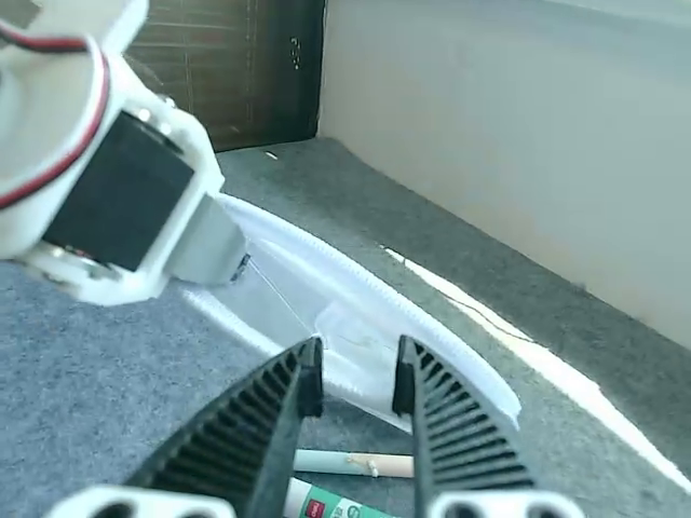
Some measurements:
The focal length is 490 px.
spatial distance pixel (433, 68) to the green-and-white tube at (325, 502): 0.475 m
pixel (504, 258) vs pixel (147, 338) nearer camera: pixel (147, 338)
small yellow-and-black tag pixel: small yellow-and-black tag not found
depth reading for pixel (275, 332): 0.169 m
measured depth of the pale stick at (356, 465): 0.289 m
